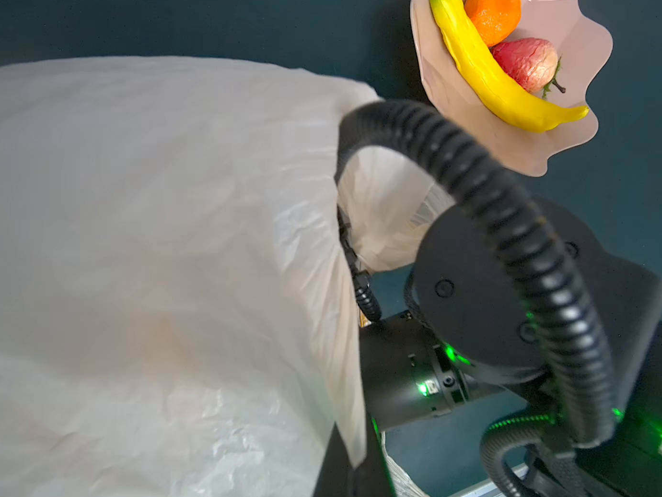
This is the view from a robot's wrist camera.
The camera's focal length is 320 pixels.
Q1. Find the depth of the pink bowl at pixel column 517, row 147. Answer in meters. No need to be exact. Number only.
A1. 0.32

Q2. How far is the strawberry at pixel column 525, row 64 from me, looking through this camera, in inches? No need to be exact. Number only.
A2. 12

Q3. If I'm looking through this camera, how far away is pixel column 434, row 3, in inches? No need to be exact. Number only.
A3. 11

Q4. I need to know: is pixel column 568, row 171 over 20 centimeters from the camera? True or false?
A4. true

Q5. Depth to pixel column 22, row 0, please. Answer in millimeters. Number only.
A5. 242

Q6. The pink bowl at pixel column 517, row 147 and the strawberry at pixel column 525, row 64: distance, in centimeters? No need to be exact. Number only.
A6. 8

